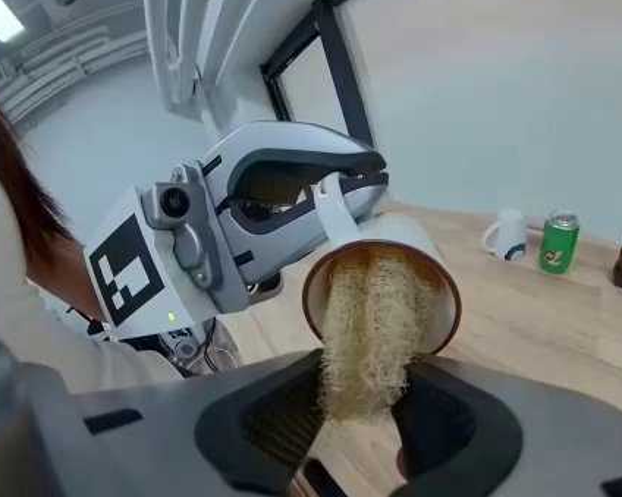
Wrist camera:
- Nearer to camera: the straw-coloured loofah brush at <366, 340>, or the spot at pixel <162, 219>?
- I'd say the straw-coloured loofah brush at <366, 340>.
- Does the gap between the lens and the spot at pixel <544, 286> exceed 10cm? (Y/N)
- Y.
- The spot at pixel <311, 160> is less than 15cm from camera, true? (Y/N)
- Y.
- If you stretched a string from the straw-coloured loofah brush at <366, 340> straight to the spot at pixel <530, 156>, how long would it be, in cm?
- Roughly 91.1cm.
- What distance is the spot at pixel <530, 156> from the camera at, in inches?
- Estimated at 19.9in.
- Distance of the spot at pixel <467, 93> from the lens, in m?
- It's about 0.588m away.
